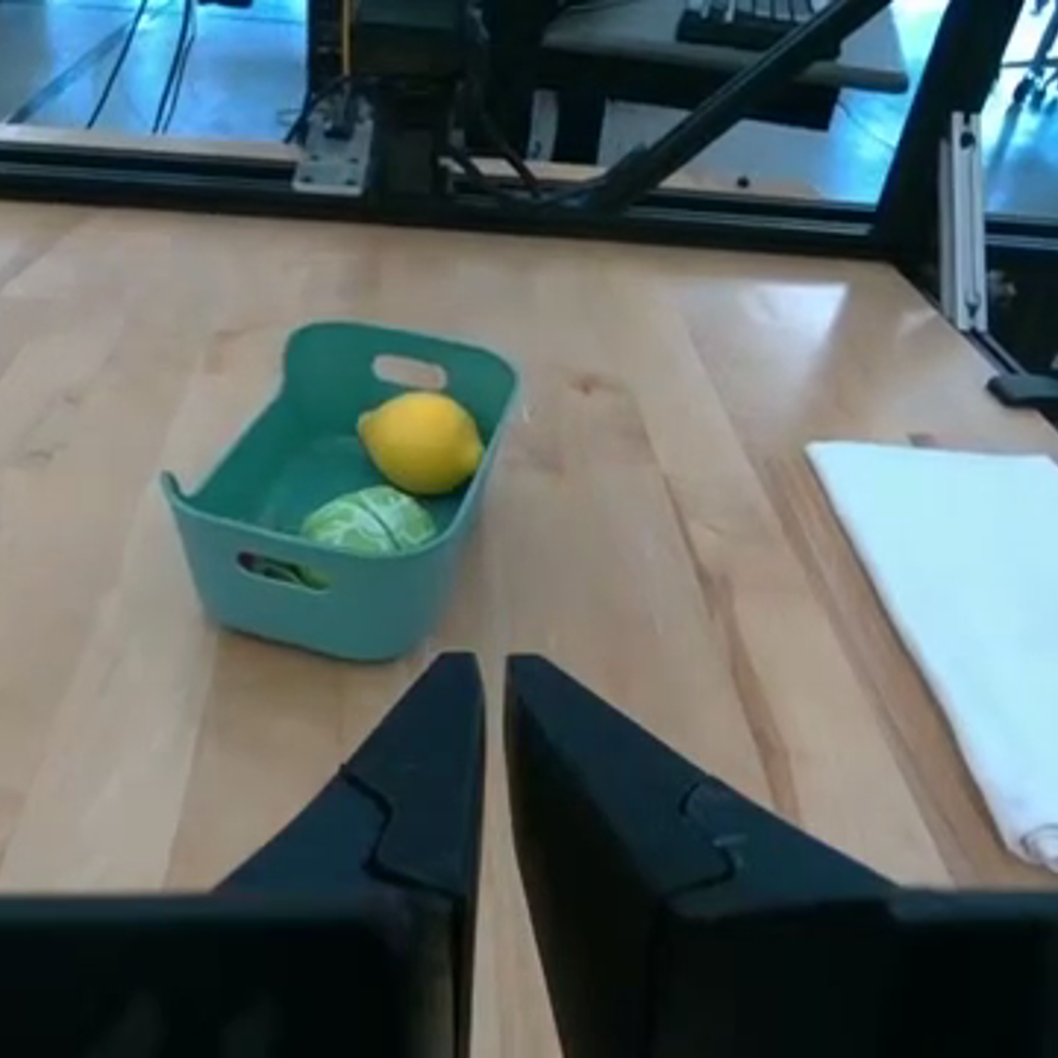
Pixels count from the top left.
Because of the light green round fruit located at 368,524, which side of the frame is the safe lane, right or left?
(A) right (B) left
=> A
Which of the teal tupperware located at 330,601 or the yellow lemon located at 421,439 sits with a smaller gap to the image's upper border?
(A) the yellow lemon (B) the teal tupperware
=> A
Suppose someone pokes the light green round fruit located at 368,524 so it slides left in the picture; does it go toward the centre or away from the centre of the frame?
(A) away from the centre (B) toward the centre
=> A
